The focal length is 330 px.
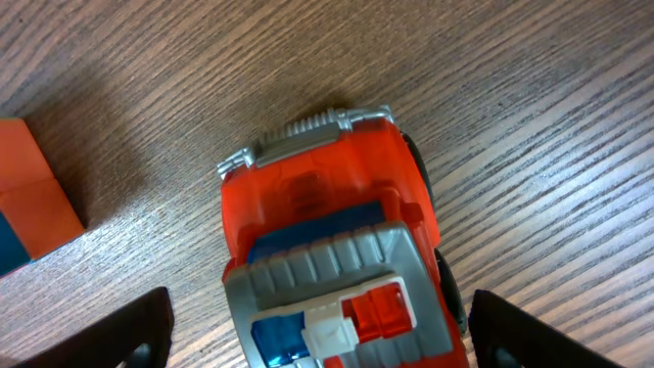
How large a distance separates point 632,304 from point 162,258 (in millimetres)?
194

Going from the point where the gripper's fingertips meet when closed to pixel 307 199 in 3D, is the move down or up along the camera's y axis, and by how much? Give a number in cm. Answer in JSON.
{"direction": "up", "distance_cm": 3.1}

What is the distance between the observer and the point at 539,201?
12.6 cm

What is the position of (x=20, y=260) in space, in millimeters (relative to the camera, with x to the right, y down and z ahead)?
(-99, 25, 107)

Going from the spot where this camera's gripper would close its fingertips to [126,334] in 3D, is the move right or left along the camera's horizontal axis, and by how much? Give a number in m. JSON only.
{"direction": "left", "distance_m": 0.043}

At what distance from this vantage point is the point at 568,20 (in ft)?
0.36

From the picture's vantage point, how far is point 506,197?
0.414 feet

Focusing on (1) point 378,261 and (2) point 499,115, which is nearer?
(1) point 378,261

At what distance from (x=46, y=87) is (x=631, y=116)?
0.696ft

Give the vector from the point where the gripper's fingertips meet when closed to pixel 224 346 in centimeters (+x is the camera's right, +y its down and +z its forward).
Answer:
(-4.4, 3.8, 5.2)

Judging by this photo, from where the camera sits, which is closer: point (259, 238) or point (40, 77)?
point (259, 238)

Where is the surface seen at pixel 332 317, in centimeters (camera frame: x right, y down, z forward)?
(0.2, 2.4, 5.9)

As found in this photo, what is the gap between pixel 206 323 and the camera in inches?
5.69

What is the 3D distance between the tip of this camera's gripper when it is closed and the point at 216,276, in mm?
63

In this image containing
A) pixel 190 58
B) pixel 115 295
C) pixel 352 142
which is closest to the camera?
pixel 352 142

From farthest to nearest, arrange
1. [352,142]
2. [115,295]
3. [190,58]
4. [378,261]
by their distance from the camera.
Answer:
[115,295]
[190,58]
[352,142]
[378,261]

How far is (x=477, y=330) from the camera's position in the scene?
9.0cm

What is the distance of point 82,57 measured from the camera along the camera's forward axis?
11.8 centimetres

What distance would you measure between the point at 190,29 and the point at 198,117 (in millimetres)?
30

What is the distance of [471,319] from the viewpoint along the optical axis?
9.4 cm

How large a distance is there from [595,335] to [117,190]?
20.7 cm

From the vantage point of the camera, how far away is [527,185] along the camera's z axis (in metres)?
0.12

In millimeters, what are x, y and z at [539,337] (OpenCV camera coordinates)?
(44, 31, 66)

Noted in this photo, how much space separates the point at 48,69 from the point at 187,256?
8.6 centimetres

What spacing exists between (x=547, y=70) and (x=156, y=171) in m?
0.15

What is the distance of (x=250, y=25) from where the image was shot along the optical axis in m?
0.11
